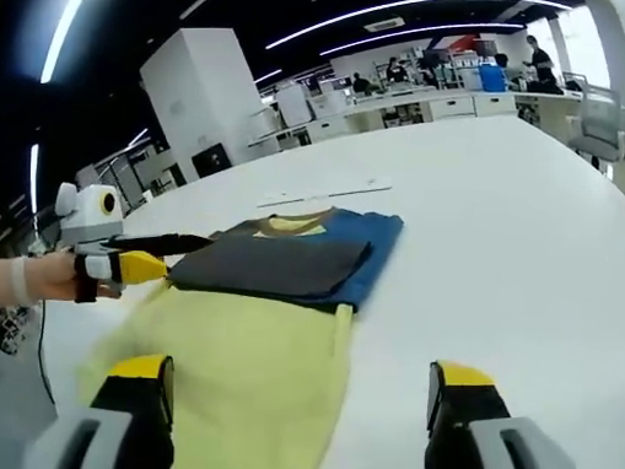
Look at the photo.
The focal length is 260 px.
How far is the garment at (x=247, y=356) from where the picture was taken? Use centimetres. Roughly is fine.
20 centimetres
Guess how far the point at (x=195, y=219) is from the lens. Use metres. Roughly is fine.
0.65 metres
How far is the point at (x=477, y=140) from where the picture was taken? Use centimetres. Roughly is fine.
52 centimetres
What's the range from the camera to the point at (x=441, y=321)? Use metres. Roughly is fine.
0.18 metres
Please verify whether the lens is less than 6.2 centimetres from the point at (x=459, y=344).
no
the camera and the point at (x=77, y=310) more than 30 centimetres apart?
yes
